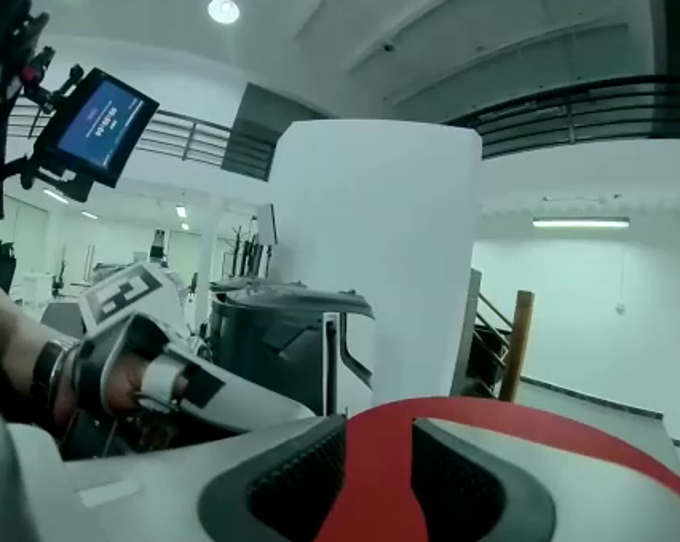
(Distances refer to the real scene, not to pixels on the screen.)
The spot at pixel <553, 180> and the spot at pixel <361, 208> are 2.03 m apart.
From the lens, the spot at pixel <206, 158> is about 3.71 m away.
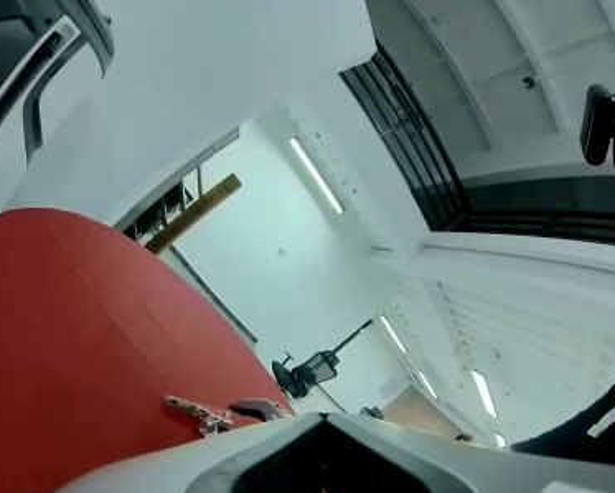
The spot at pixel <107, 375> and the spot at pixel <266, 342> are 3.74 m apart.
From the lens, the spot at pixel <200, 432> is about 0.35 m away.
